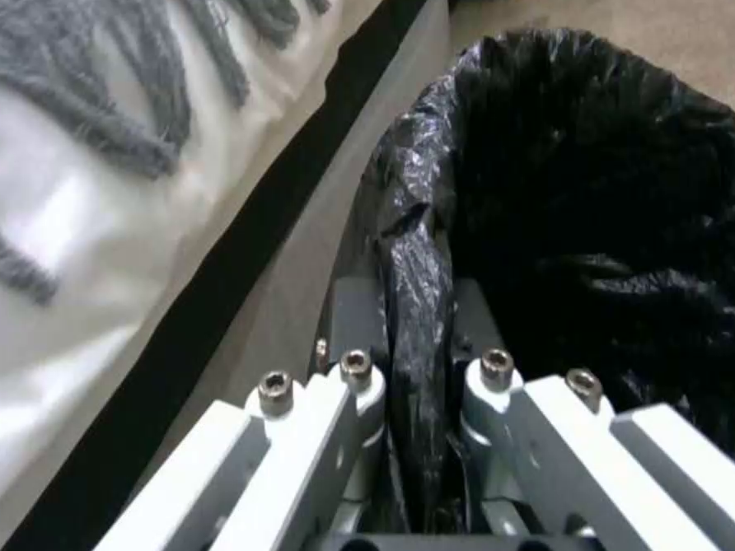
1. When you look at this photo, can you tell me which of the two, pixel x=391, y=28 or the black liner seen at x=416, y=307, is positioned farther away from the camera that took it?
pixel x=391, y=28
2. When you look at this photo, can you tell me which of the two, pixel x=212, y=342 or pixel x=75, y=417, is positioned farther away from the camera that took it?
pixel x=212, y=342
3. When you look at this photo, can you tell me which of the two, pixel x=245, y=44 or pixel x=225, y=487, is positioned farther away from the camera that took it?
pixel x=245, y=44
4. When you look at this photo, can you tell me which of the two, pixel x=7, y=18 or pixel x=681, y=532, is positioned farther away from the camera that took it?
pixel x=7, y=18
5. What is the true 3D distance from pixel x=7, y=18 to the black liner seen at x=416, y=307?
approximately 10 in
